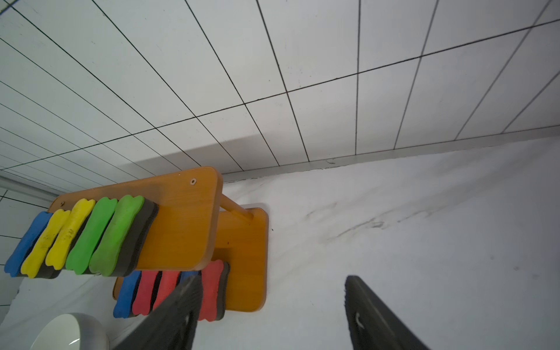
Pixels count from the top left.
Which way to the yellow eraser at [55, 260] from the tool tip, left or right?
Left.
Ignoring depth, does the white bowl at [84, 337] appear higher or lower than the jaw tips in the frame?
The white bowl at [84, 337] is lower in the frame.
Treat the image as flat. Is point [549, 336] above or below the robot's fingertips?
Point [549, 336] appears below the robot's fingertips in the image.
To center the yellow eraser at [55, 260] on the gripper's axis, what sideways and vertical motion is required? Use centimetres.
Go 24.3 cm to the left and 8.8 cm down.
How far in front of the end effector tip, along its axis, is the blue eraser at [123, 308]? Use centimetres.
About 10.7 cm.
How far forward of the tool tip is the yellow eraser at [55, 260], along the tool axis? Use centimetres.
About 9.0 cm, forward only.
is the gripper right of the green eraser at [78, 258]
yes
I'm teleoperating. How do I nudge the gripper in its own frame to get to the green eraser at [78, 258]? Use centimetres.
The TCP reaches the green eraser at [78, 258] after a tool-frame translation of 20.2 cm to the left, 7.5 cm down and 8.1 cm forward.
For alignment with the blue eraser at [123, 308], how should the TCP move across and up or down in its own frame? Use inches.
The in-plane displacement from the gripper axis to the blue eraser at [123, 308] amounts to 8.4 in to the left and 7.7 in down.
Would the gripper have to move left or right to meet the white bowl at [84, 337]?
From what I can see, left.
